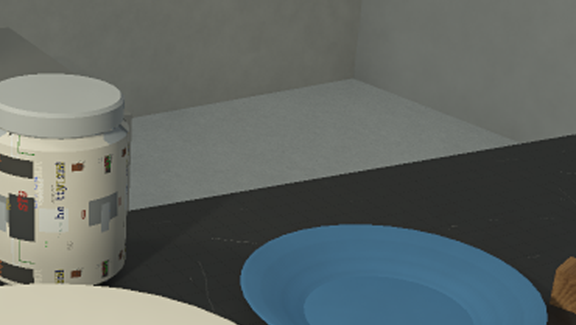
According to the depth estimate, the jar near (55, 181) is 22.9 inches from the camera.
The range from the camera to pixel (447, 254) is 26.4 inches.
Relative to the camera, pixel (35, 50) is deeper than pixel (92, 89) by 51.9 inches.
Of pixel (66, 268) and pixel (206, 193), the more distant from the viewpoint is pixel (206, 193).
